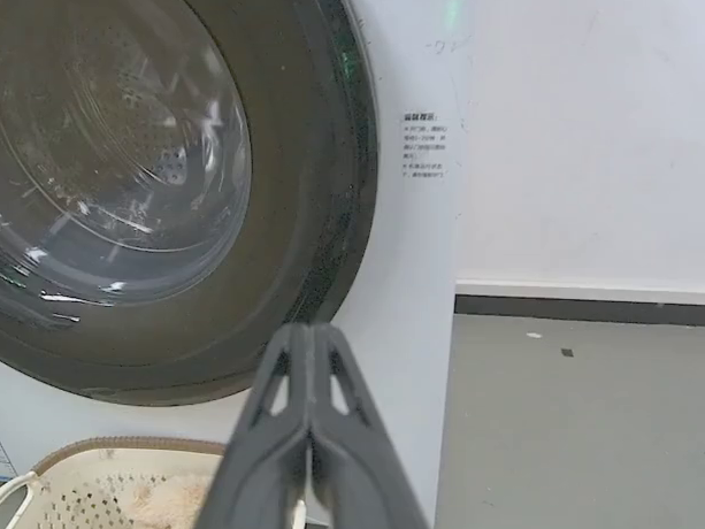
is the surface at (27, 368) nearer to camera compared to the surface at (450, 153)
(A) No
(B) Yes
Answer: (A)
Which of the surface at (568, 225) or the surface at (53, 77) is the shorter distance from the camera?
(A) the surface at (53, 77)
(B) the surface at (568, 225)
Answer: (A)
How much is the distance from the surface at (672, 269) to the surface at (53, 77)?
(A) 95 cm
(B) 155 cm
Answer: (A)
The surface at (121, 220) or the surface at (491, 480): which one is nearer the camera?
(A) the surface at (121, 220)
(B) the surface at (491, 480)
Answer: (A)
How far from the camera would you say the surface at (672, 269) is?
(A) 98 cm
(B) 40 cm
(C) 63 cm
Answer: (A)
